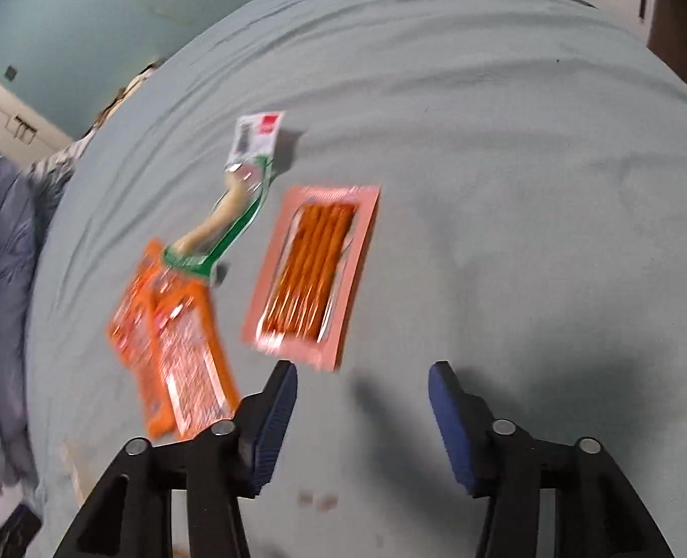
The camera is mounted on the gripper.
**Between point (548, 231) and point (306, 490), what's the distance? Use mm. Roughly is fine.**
193

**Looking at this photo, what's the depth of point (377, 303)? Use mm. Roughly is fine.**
163

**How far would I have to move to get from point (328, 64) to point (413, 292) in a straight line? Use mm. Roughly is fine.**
244

